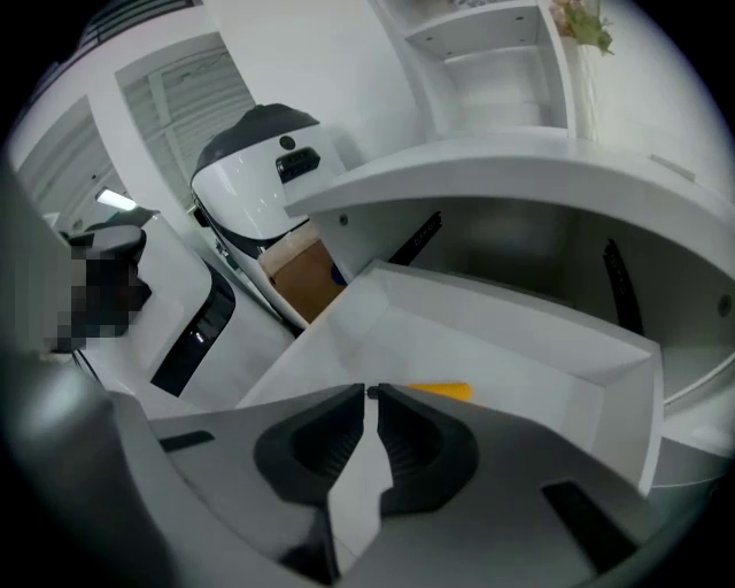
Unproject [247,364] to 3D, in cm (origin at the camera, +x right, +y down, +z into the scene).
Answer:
(-42.6, 23.7, 50.5)

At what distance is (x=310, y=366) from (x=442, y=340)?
169 mm

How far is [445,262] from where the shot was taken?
0.462 m

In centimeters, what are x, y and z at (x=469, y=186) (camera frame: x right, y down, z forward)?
(3.6, -4.0, 5.2)

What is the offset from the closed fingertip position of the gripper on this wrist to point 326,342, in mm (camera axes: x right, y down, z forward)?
(-47, 5, 101)

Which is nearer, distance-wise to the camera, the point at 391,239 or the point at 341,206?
the point at 341,206

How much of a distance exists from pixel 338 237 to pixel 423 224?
0.212 meters

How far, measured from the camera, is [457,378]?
0.566 feet

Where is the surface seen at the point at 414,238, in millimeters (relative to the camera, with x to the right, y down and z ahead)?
(87, -115, 328)

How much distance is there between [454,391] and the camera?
0.153 m

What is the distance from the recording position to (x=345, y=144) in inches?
25.82

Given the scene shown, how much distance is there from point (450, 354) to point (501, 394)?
0.240 feet

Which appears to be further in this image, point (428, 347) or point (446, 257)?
point (446, 257)

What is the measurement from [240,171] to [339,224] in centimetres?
44.7

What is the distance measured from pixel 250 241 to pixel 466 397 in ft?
2.129

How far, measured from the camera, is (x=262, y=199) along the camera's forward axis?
424 millimetres

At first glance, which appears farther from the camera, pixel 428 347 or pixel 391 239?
pixel 391 239

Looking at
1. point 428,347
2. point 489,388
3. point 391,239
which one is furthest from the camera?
point 391,239

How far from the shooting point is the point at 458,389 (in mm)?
153

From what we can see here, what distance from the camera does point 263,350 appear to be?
57.3 centimetres

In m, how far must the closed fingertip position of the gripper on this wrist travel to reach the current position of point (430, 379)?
0.116

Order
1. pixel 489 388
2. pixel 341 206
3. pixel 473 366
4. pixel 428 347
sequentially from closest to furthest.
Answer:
pixel 341 206
pixel 489 388
pixel 473 366
pixel 428 347

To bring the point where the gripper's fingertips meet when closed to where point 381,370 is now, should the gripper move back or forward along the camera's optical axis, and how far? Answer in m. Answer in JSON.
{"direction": "forward", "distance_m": 0.104}

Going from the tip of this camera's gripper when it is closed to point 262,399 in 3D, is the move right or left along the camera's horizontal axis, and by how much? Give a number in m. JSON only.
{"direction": "left", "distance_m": 0.114}

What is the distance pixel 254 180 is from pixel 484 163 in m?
0.584

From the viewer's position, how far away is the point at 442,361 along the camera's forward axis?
0.628 ft

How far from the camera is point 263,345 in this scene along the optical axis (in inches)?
22.74
